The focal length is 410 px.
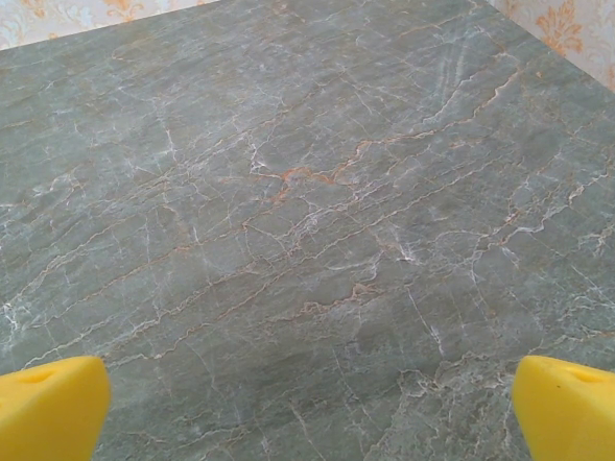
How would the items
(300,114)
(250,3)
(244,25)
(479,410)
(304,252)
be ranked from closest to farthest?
(479,410)
(304,252)
(300,114)
(244,25)
(250,3)

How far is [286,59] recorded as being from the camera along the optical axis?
0.309m

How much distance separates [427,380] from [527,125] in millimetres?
167

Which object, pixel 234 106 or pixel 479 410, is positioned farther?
pixel 234 106

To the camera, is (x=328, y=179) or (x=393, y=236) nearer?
(x=393, y=236)

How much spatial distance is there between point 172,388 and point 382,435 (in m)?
0.083

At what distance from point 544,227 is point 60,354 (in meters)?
0.228

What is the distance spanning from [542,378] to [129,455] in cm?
14.1

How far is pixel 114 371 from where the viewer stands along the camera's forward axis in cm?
17.0

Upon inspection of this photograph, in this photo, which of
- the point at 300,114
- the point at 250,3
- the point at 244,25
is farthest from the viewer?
the point at 250,3

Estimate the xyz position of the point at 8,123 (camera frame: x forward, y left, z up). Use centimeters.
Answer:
(29.4, 21.8, 7.8)

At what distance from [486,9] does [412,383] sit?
313 millimetres

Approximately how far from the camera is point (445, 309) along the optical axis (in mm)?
172

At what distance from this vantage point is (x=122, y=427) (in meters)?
0.156

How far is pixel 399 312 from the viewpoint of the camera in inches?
6.83

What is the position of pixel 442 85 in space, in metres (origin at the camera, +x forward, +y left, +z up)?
(0.269, -0.090, 0.097)

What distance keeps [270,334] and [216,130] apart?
0.483ft

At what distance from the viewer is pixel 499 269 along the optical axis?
18.1 centimetres

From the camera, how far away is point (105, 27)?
38.1cm

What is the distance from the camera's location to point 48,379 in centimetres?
7.8

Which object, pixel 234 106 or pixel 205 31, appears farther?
pixel 205 31

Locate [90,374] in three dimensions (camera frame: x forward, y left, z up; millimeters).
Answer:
(87, 46, -31)

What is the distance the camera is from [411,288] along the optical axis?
0.180m
